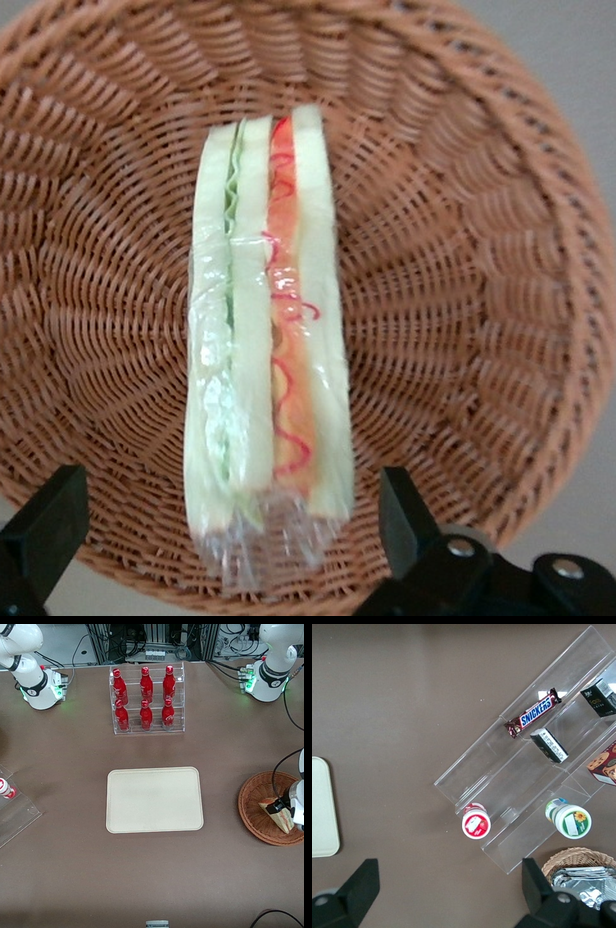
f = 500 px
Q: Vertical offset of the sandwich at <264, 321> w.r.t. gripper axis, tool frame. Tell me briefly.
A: Roughly 5.2 cm up.
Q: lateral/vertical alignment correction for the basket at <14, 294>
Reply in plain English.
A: 11.8 cm to the left and 4.8 cm up to line up with the basket at <14, 294>.
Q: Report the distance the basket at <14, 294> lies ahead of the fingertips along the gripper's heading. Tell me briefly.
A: Around 9.5 cm to go.
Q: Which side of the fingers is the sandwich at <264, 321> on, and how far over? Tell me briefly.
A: Should be 0.9 cm to the right.
